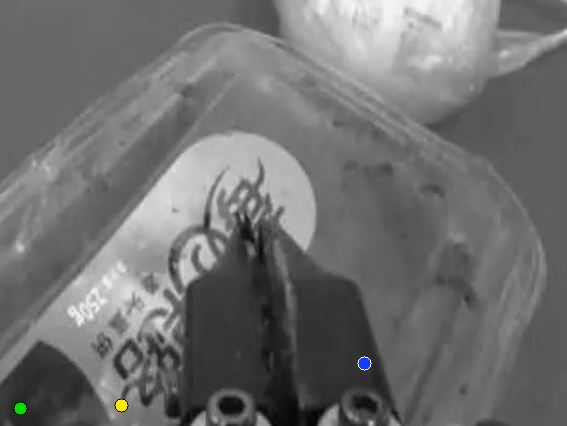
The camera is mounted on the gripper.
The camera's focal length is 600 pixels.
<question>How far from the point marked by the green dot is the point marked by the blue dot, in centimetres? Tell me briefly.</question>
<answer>Around 6.8 cm, point to point.</answer>
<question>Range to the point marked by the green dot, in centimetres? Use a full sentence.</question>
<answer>The point marked by the green dot sits about 11.5 cm away.</answer>
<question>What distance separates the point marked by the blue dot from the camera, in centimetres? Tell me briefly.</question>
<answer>It's about 10.3 cm away.</answer>
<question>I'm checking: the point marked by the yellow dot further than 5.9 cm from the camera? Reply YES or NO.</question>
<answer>YES</answer>
